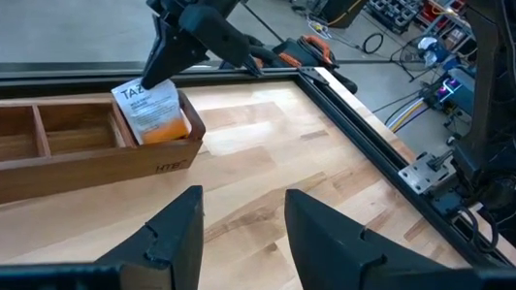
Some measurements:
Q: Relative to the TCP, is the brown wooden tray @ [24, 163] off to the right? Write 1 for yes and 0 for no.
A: 0
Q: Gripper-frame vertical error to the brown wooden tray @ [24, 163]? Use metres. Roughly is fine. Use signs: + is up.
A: -0.04
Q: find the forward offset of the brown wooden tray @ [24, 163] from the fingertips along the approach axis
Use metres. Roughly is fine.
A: 0.14
